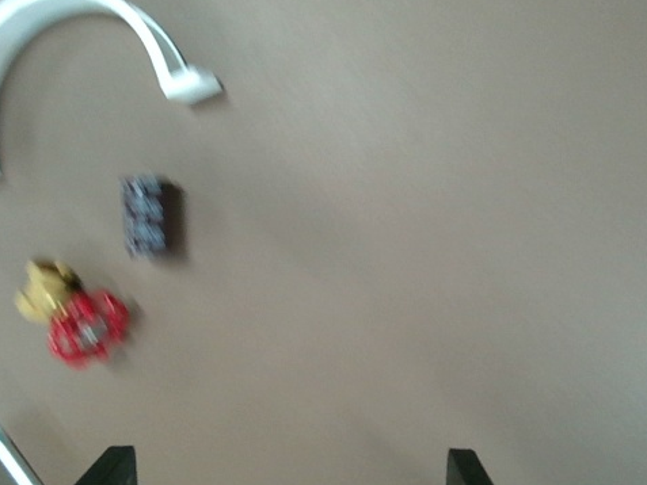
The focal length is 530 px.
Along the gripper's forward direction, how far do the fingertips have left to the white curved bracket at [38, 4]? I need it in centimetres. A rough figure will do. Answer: 18 cm
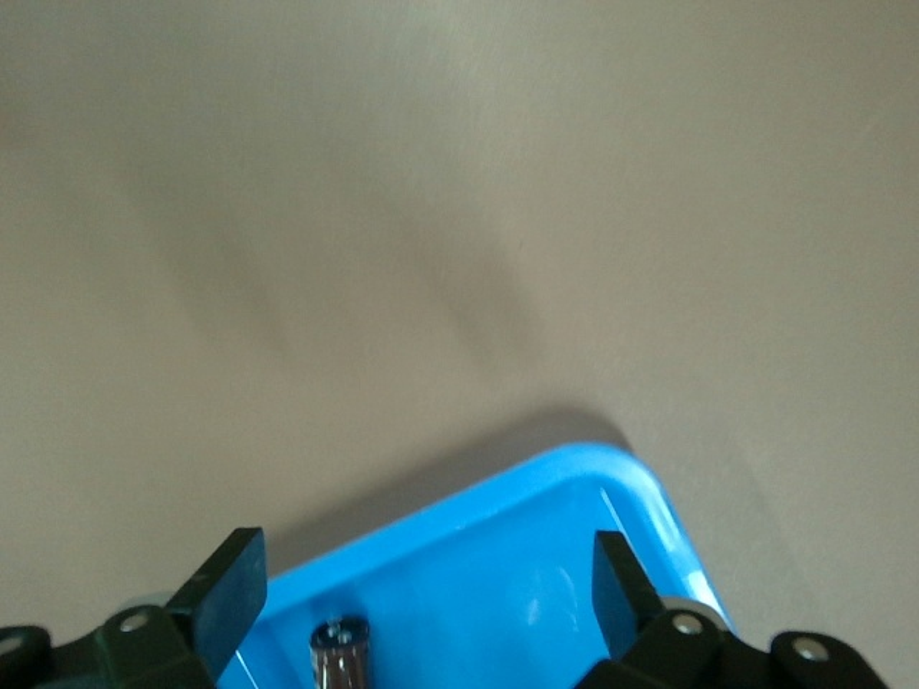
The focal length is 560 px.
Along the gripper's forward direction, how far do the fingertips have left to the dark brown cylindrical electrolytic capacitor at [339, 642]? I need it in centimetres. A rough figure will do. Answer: 10 cm
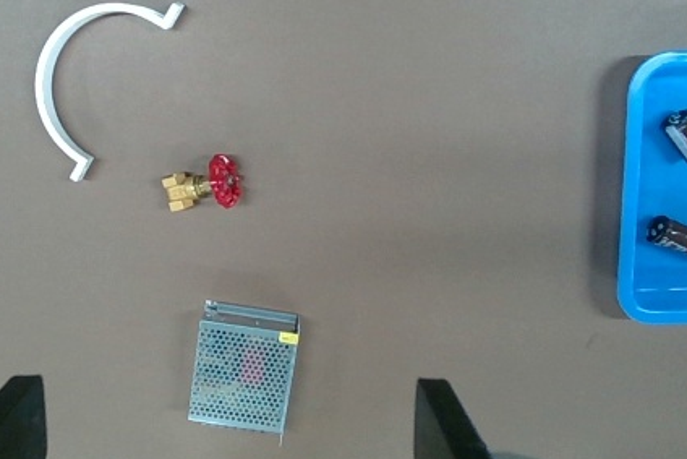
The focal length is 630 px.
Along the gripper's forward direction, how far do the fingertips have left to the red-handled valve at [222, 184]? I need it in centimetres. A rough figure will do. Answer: 43 cm
